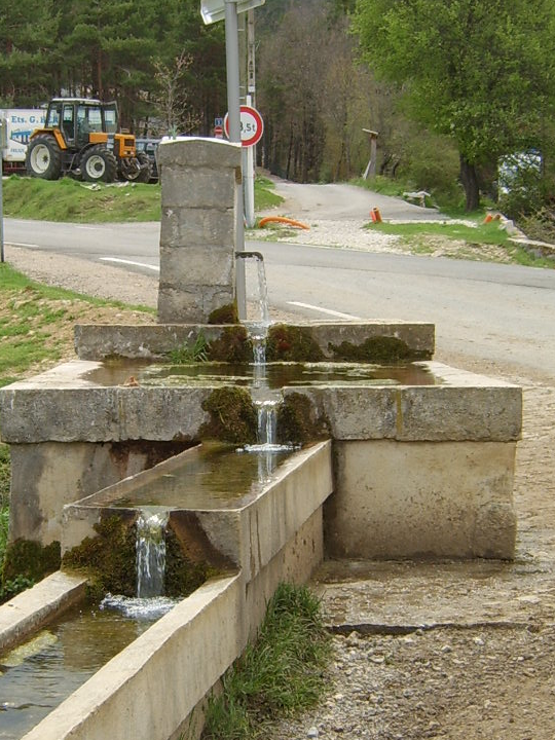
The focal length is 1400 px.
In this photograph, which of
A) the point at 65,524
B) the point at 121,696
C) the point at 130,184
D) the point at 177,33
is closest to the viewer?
the point at 121,696

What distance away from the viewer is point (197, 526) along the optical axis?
5.22 metres

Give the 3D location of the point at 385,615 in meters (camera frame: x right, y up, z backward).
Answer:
(0.47, -1.08, -6.26)

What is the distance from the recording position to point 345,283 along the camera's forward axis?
2054cm

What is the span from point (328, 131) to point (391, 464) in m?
68.0

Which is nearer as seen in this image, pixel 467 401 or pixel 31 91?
pixel 467 401

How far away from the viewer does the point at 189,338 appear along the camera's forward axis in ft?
30.0

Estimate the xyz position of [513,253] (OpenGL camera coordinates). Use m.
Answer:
(4.93, 2.46, -29.95)

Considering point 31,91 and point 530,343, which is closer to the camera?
point 530,343

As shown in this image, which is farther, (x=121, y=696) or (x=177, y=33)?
(x=177, y=33)

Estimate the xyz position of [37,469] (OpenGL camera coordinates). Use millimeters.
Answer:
(-1200, -496, -6940)

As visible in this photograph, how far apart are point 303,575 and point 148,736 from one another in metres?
2.58

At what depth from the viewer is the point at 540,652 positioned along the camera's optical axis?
5831mm

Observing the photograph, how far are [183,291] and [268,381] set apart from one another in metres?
2.22

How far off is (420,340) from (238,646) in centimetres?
416

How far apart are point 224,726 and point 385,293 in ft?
48.2

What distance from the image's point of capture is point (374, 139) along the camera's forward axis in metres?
63.6

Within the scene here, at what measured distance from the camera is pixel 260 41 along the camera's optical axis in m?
78.9

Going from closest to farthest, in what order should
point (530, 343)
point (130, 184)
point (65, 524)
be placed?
1. point (65, 524)
2. point (530, 343)
3. point (130, 184)

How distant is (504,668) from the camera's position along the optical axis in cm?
568

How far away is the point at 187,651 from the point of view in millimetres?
4440

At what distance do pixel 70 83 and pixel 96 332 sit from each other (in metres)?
55.2

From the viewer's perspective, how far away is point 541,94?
43821 millimetres
